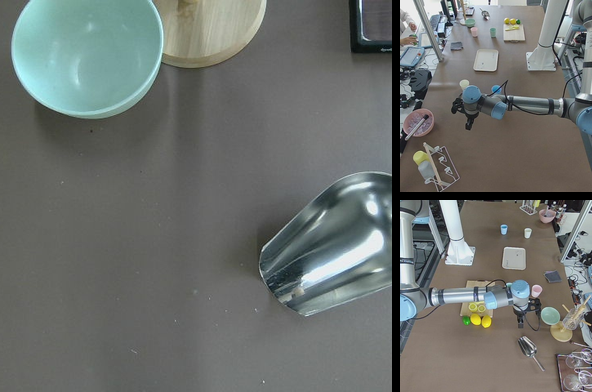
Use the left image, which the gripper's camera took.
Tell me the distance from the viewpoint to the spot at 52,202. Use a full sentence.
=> The spot at 52,202 is at a depth of 37.3 centimeters.
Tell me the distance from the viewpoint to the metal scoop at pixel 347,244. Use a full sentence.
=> The metal scoop at pixel 347,244 is at a depth of 32.1 centimeters.
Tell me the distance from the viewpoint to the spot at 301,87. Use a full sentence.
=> The spot at 301,87 is at a depth of 37.7 centimeters.
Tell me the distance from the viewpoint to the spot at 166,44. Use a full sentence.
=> The spot at 166,44 is at a depth of 37.9 centimeters.
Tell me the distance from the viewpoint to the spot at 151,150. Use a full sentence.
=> The spot at 151,150 is at a depth of 37.5 centimeters.
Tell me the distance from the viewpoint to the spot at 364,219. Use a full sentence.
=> The spot at 364,219 is at a depth of 31.5 centimeters.
